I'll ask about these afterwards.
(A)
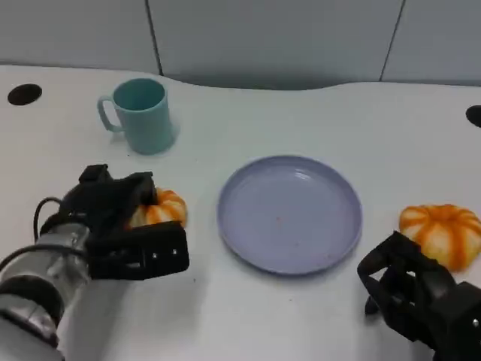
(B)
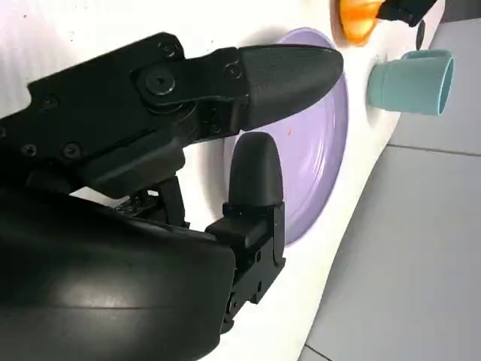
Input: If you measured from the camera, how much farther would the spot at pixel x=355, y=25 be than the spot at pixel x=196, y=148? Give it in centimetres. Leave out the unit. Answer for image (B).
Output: 11.4
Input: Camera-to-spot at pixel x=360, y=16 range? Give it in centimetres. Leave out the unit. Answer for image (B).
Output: 33.1
